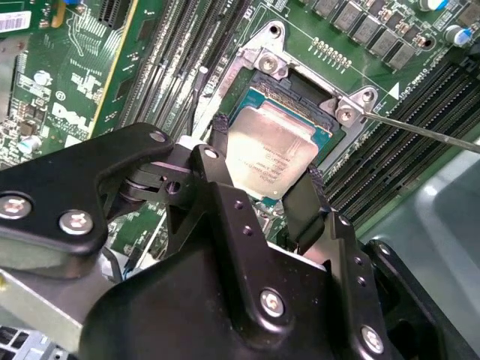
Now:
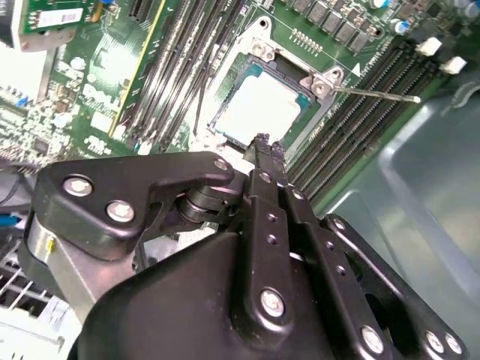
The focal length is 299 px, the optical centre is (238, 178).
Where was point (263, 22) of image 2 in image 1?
[274, 29]
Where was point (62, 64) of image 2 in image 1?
[25, 79]
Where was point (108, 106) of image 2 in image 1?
[83, 129]
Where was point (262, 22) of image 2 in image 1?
[273, 29]
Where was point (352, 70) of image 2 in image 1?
[390, 92]
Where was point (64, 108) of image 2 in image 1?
[30, 131]
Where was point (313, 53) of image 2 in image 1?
[338, 69]
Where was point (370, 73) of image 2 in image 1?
[413, 96]
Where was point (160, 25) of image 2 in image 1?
[135, 34]
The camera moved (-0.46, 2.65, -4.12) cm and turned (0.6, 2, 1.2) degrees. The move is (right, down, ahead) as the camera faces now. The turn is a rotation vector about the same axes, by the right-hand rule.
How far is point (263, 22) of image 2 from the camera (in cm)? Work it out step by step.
Match in image 1: (274, 29)
Lens distortion: small
With the camera's turn undone = (274, 29) rotated by (-0.6, -2, -1.2) degrees = (260, 33)
Parallax in y = 33 - 22 = 11 px
Pixels from centre = 33 - 178 = -145 px
Depth = (focal length * move down - pixels from centre * move ahead) / parallax = (299 * 2.65 - (-145) * (-4.12)) / 11 = (792.35 - 597.4) / 11 = 194.95 / 11 = 17.7 cm
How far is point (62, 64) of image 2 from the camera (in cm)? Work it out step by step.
Match in image 1: (25, 79)
Lens distortion: small
With the camera's turn undone = (25, 79) rotated by (-0.6, -2, -1.2) degrees = (8, 85)
Parallax in x = 8 - 62 = -54 px
Pixels from centre = 8 - 238 = -230 px
Depth = (focal length * move right - pixels from centre * move ahead) / parallax = (299 * (-0.46) - (-230) * (-4.12)) / (-54) = (-137.54 - 947.6) / (-54) = -1085.14 / (-54) = 20.1 cm
